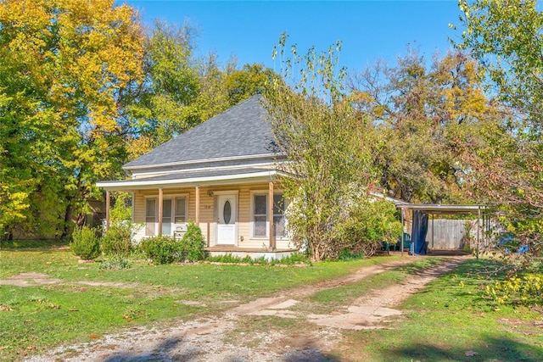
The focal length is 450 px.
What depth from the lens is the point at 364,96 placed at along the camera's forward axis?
3325 centimetres

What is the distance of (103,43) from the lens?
87.4 ft

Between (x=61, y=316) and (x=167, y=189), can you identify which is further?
(x=167, y=189)

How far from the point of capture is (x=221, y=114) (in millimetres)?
23531

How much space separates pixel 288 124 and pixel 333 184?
2.75 m

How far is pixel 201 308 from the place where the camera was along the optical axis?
786 centimetres

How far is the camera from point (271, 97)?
53.3 feet

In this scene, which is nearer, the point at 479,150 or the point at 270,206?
the point at 479,150

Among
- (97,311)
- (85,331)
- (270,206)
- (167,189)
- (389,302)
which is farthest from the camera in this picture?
(167,189)

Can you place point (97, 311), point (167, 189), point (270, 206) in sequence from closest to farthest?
point (97, 311)
point (270, 206)
point (167, 189)

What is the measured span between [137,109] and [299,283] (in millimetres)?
21298

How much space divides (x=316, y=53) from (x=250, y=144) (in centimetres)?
481

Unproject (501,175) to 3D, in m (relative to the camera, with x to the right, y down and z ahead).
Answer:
(4.06, -0.11, 7.98)

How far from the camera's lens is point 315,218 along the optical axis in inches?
589

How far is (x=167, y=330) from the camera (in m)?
6.24

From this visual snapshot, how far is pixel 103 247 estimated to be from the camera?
1744cm

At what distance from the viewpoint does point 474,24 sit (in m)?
9.42

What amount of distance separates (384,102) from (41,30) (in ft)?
75.8

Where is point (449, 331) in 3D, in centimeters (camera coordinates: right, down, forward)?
(241, 203, 611)

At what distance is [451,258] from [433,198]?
1145 centimetres

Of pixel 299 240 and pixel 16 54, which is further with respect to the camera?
pixel 16 54

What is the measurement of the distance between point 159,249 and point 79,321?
845 centimetres

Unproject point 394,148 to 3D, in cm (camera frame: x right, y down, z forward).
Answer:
(744, -196, 2733)
